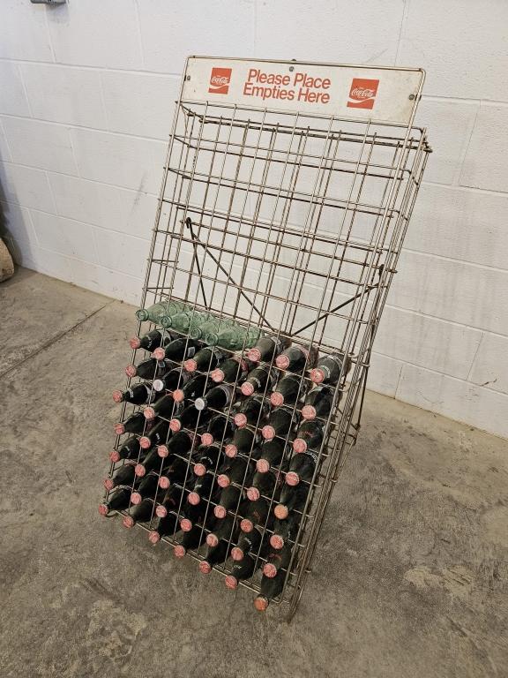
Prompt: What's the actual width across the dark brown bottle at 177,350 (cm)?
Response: 5.6cm

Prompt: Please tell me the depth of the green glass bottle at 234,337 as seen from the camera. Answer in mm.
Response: 1315mm

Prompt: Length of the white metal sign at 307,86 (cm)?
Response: 49.2cm

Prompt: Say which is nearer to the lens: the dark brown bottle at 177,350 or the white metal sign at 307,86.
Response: the white metal sign

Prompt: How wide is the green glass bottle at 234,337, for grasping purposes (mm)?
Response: 62mm

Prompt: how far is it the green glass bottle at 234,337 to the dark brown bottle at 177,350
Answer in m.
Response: 0.145m

